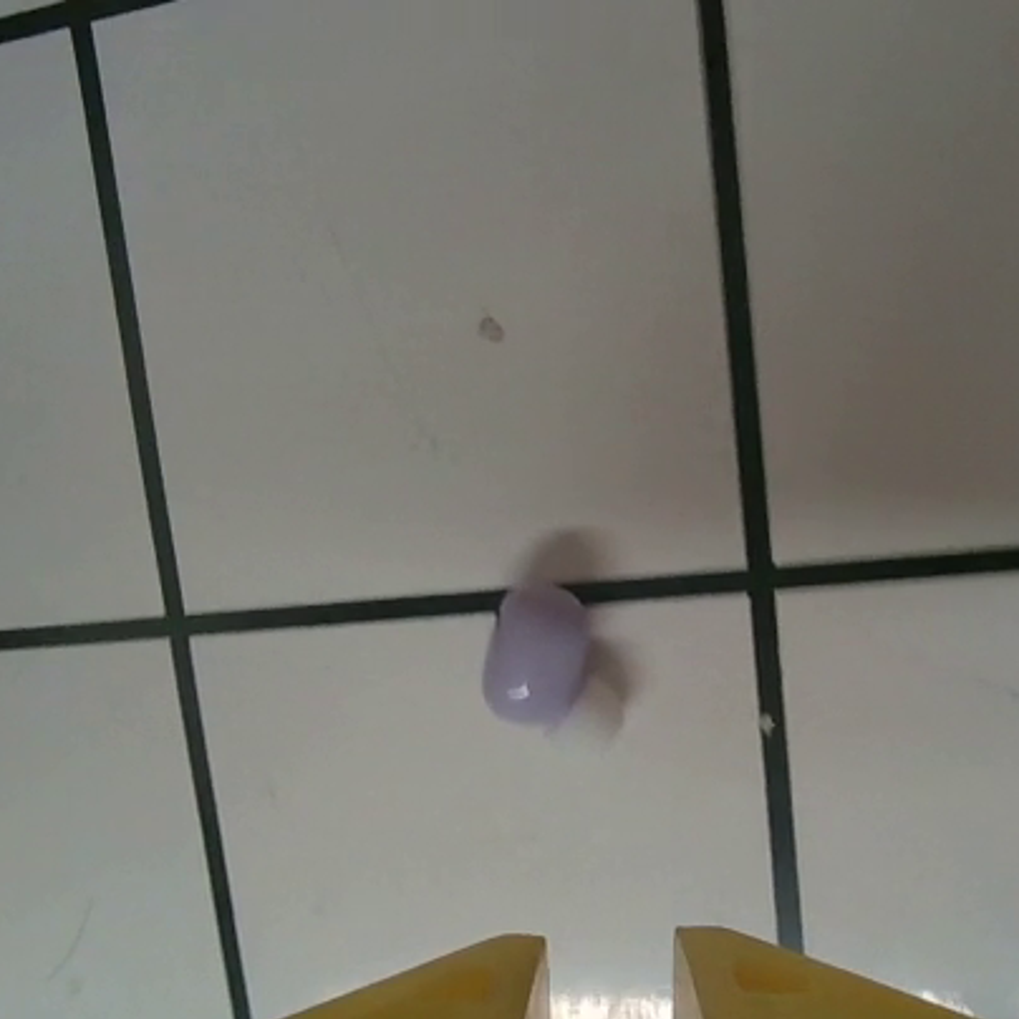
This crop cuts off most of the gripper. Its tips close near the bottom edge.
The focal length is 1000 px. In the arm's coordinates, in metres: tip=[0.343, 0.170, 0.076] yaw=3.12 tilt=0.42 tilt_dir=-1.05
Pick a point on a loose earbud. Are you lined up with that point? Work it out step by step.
Loose earbud: at (541, 657)
Where the gripper would land: (700, 791)
Offset right in the image: about -0.020 m
Offset up in the image: about 0.023 m
Image right, in the arm's axes = (cos(yaw), sin(yaw)) = (cos(3.12), sin(3.12)) = (-1.000, 0.022)
Image up, in the arm's axes = (-sin(yaw), cos(yaw)) = (-0.022, -1.000)
Move = offset right * image right + offset up * image up = -0.020 * (-1.000, 0.022) + 0.023 * (-0.022, -1.000) = (0.019, -0.023) m
Target = tip + move = (0.343, 0.170) + (0.019, -0.023) = (0.362, 0.147) m
Length of the move = sqrt(0.019^2 + (-0.023)^2) = 0.030 m
Lined up (within 0.02 m)? 0.030 >= 0.02, so no
